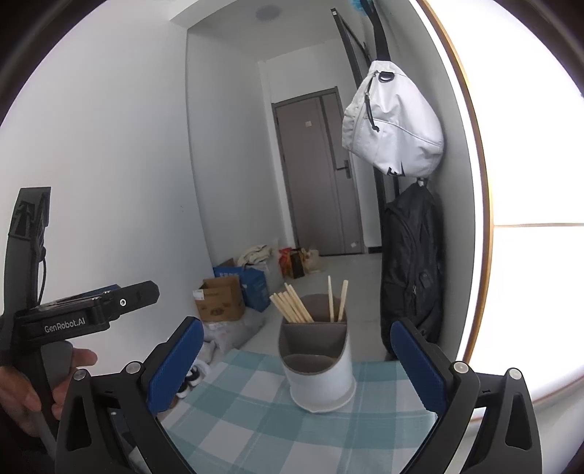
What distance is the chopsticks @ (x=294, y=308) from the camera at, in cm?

Depth: 36.2 centimeters.

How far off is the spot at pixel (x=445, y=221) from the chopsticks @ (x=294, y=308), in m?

It's about 0.375 meters.

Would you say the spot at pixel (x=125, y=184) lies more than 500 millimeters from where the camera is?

Yep

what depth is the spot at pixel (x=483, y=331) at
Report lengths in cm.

30.2 centimeters.

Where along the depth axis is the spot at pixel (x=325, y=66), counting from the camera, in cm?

That's 199.3 centimeters.

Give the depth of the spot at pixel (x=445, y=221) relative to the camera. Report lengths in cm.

It's 42.1 centimeters away.

